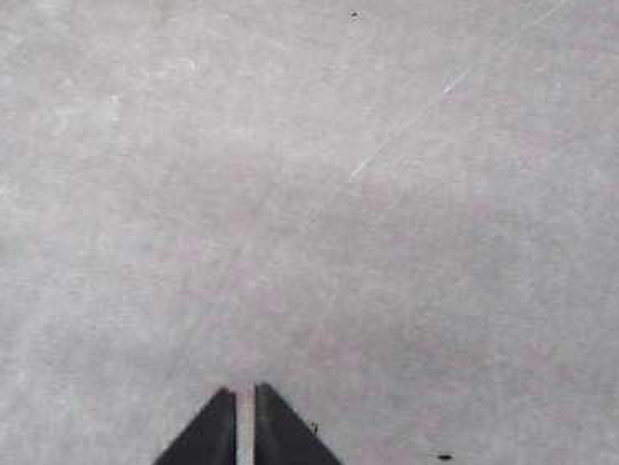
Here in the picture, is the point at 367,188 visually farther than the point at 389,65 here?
No

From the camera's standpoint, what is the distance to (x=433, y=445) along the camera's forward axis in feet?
1.027

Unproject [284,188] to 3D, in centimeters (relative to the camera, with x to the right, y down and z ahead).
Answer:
(-1.2, -2.1, 36.2)

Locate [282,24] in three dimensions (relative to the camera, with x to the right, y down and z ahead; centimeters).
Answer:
(-1.4, -11.2, 40.3)

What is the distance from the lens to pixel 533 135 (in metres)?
0.376

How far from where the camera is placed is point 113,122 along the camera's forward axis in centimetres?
37.6

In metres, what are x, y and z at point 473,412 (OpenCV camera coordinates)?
(0.068, 0.075, 0.320)

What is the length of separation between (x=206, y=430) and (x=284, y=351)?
0.733 ft

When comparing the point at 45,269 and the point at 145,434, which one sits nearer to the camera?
the point at 145,434

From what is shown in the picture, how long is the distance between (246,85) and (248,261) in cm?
9.8

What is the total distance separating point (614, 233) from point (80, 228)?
24.7cm

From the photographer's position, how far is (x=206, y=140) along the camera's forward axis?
1.222 feet

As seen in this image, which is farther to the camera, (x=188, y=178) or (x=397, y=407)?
(x=188, y=178)

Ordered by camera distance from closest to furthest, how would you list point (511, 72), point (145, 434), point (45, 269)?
point (145, 434), point (45, 269), point (511, 72)

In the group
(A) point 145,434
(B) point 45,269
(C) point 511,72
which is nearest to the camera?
(A) point 145,434

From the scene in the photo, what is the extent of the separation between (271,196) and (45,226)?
0.359 feet

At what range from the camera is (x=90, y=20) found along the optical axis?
40.3 cm

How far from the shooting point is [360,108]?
382 mm

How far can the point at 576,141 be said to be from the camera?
0.375 meters

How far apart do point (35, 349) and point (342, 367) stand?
0.447ft

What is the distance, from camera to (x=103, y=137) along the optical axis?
0.372 m

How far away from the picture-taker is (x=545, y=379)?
0.326 meters

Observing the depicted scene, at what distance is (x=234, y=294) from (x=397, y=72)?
0.145 metres
